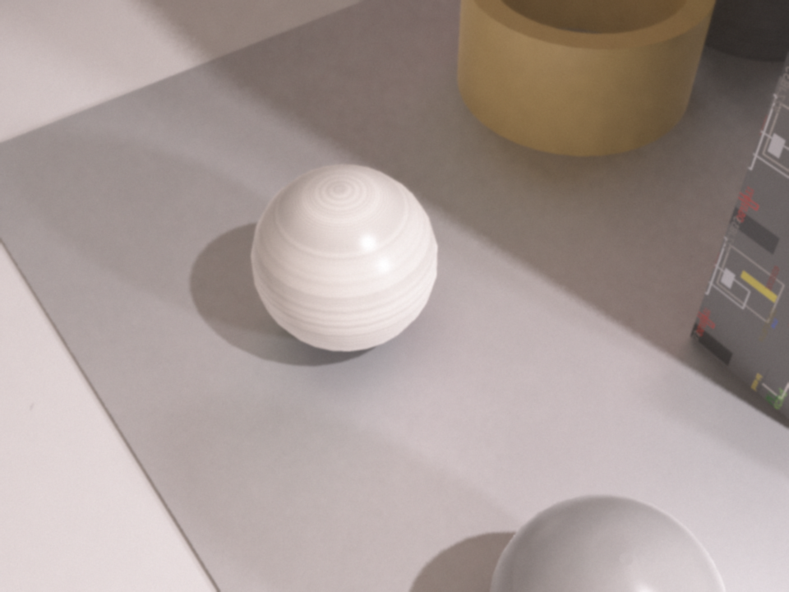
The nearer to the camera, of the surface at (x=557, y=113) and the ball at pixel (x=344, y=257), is the ball at pixel (x=344, y=257).
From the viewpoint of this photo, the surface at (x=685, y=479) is 28.5 centimetres away.
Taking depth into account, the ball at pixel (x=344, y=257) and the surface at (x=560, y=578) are 10.8 centimetres apart.
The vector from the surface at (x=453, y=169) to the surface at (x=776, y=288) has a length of 13.6 centimetres.
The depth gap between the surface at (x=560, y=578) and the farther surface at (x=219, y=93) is 19.4 centimetres.
